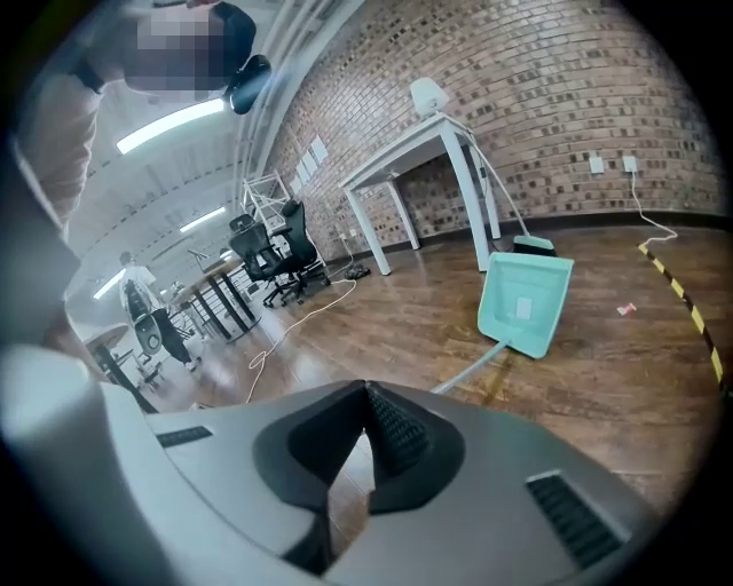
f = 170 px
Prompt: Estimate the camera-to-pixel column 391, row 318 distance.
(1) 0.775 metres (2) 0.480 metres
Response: 1

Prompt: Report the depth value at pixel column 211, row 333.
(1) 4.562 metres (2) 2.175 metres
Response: 2

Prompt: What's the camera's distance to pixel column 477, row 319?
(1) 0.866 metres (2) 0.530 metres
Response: 2

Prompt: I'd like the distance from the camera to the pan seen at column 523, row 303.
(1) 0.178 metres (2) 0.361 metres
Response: 2

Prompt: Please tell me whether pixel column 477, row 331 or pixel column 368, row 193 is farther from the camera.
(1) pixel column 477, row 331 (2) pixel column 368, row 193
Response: 2

